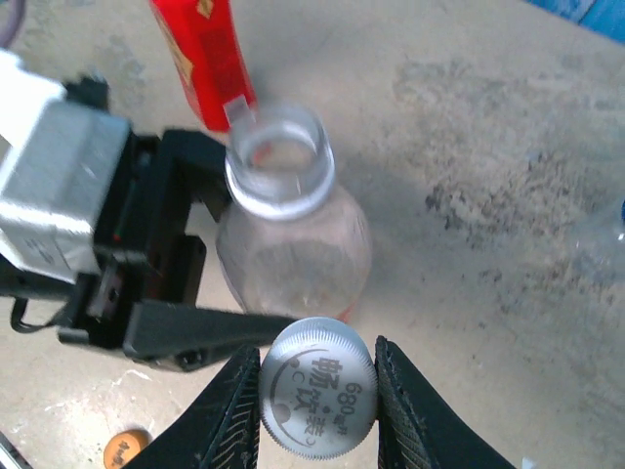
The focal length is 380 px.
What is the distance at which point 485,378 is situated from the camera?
314 mm

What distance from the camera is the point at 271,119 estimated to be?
0.314ft

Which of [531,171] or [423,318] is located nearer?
[423,318]

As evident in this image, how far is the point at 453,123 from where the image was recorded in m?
0.41

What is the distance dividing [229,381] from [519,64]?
0.50 metres

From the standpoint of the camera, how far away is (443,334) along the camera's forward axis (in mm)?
328

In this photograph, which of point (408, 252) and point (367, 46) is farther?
point (367, 46)

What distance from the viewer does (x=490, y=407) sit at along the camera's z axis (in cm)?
30.5

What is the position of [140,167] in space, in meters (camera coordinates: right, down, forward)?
(-0.079, -0.029, 0.173)

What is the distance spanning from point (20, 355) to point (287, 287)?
0.968ft

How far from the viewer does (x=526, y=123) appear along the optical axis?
0.41 meters

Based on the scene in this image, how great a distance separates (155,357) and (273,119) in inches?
4.21

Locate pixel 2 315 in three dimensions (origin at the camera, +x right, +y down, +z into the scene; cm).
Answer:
(-27.5, 7.3, 33.6)

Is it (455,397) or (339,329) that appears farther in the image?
(455,397)

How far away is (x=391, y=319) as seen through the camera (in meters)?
0.33

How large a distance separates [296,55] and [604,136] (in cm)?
35.0

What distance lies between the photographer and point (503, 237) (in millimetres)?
361

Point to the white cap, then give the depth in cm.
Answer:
(317, 403), 9.1 cm
